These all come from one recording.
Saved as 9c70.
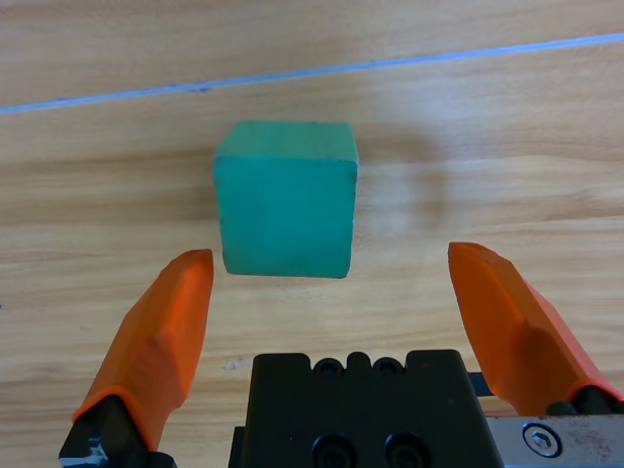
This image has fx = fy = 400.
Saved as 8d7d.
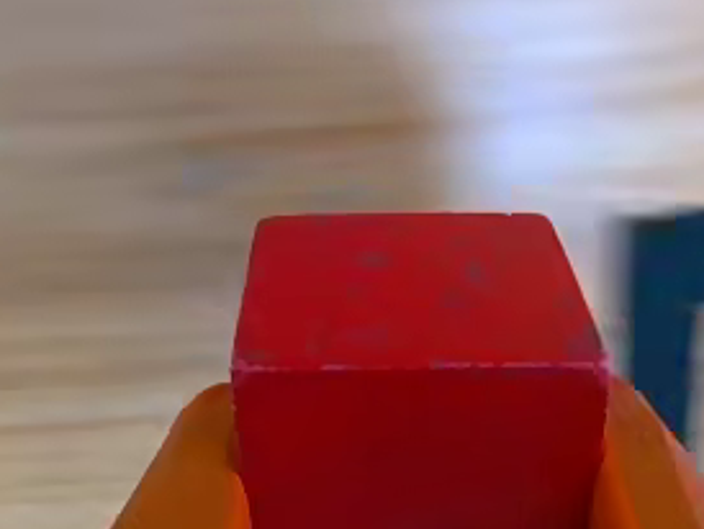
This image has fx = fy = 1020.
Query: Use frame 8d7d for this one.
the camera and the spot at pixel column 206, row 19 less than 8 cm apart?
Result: no
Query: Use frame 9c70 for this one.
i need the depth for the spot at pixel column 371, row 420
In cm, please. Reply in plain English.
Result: The depth is 6.7 cm.
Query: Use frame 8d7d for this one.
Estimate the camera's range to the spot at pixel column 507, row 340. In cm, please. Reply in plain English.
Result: That's 11.2 cm.
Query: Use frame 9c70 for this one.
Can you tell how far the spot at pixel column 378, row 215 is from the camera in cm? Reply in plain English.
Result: Estimated at 16.2 cm.
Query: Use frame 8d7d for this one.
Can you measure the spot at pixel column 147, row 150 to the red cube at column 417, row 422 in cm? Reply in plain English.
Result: Straight line: 9.3 cm.
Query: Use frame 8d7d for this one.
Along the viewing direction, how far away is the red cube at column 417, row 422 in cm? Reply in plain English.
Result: Estimated at 11.0 cm.
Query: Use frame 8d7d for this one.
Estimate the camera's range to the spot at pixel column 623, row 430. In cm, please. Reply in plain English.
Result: It's roughly 12.0 cm from the lens.
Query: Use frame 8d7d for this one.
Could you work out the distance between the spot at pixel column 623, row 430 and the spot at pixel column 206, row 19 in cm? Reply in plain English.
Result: ~10.0 cm
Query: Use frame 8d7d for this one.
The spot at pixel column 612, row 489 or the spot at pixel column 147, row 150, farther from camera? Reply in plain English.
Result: The spot at pixel column 147, row 150 is the farther one.
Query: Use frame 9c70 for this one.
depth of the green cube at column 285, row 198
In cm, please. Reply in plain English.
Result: 11.5 cm or so.
